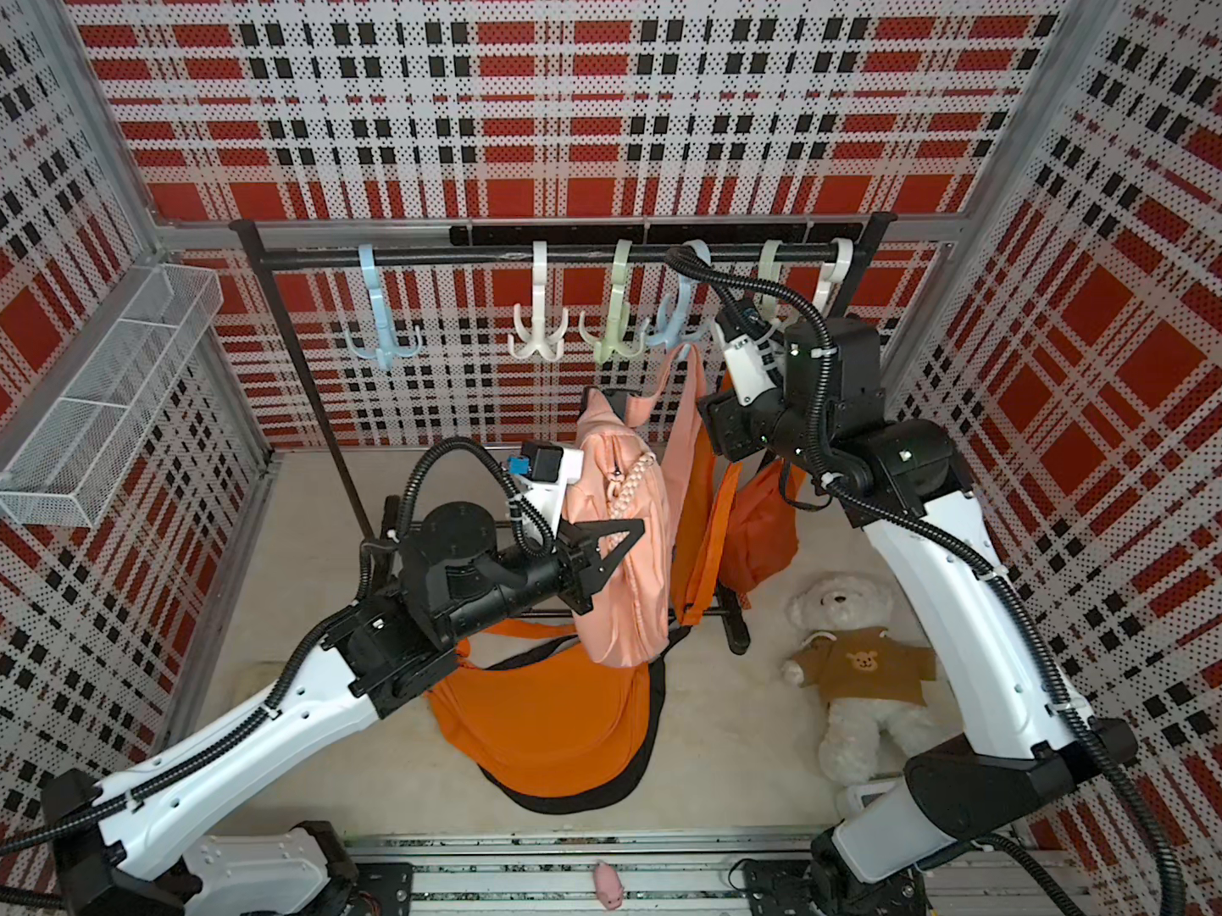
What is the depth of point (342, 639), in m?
0.48
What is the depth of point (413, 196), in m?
0.89
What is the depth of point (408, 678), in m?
0.47
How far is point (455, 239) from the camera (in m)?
0.90
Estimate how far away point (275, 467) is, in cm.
123.8
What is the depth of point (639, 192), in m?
0.89
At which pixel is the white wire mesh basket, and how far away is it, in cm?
(166, 324), 81.2 cm
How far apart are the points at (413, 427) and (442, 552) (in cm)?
85.8
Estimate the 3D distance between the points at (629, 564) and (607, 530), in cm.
6.0
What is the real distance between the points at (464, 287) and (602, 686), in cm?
65.9
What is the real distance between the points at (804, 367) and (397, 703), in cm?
41.5
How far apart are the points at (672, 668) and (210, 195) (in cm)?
96.4
